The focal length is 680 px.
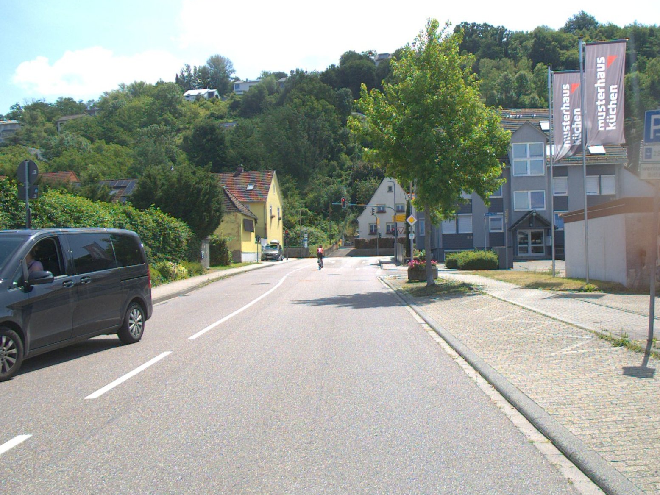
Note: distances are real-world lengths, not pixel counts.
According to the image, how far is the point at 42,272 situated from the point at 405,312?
847 centimetres

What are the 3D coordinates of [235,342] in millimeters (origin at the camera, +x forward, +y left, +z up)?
(10981, 1508, -1441)

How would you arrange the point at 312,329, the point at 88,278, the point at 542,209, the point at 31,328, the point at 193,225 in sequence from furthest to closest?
the point at 542,209, the point at 193,225, the point at 312,329, the point at 88,278, the point at 31,328

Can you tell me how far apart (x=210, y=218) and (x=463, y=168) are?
22.4m

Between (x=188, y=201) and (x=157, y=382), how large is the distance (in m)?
33.0

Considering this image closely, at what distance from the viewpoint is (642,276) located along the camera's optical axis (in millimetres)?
19492

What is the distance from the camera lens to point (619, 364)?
7.99 m

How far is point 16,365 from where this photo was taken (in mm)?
8632

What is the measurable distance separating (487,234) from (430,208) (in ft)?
111

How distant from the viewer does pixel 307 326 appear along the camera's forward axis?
43.3 ft

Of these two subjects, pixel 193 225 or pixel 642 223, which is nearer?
pixel 642 223

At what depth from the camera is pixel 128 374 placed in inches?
338

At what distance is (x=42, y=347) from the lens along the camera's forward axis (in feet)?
29.9

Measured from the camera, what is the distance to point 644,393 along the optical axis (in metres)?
6.48

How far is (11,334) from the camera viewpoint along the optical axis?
8613 mm

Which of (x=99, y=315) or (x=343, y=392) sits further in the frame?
(x=99, y=315)

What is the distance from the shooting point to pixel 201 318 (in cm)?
1557

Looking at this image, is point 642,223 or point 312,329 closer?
point 312,329

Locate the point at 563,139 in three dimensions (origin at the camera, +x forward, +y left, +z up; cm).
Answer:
(2341, -809, 358)

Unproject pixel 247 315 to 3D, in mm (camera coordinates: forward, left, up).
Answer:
(15461, 1842, -1461)

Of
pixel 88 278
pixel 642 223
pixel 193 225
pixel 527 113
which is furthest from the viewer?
pixel 527 113

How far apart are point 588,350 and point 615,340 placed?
29.6 inches

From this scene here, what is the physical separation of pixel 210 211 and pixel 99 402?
3480 centimetres
